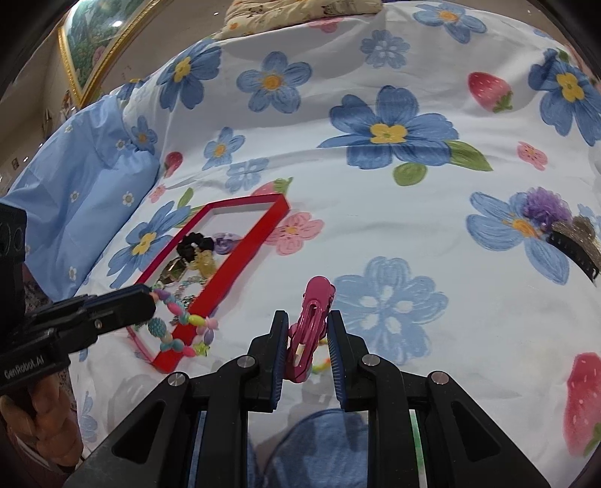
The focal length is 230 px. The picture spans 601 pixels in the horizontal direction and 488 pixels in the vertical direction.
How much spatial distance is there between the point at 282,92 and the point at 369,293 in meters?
0.493

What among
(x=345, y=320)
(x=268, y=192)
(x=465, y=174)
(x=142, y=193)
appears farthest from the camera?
(x=142, y=193)

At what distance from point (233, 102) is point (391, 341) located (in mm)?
613

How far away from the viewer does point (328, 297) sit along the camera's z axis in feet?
0.406

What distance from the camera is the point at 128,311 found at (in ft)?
0.339

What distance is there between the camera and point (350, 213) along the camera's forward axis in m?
0.288

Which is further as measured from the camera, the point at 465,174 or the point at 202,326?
the point at 465,174

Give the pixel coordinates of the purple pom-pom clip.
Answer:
(545,205)

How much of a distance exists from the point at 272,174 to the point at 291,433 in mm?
434

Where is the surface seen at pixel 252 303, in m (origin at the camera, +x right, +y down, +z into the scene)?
(-0.057, 0.049, 0.240)

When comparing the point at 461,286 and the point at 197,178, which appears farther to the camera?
the point at 197,178

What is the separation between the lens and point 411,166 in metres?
0.317

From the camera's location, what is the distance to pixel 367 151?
0.368 m

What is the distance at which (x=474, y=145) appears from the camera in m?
0.302

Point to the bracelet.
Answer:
[180, 327]

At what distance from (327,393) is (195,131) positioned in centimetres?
71.9

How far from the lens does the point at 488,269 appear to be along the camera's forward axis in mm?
168

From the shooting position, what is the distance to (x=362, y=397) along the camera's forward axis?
0.066 metres

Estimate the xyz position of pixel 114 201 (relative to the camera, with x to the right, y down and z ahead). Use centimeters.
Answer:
(-63.3, -18.8, 55.8)
